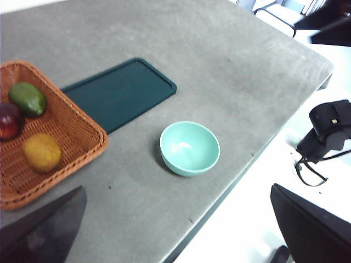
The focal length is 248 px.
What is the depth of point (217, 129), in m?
0.599
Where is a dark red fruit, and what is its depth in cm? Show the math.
Pixel: (10, 120)
Edges: (12, 103), (12, 139)
Apparent span = 139 - 103 = 36 px
Physical span ~ 6.4 cm
Distance = focal length * physical span / apparent span = 248 * 6.4 / 36 = 44.1 cm
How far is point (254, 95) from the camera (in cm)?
70.9
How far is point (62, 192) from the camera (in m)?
0.434
